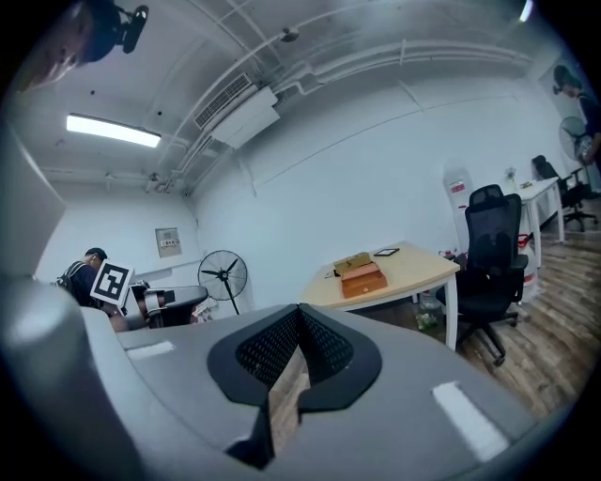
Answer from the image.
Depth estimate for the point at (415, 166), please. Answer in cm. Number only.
122
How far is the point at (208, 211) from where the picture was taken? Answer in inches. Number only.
99
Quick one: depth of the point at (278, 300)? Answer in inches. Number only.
81
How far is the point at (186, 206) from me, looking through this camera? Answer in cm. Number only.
262
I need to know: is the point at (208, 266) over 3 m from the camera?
no
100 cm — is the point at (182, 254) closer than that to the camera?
no
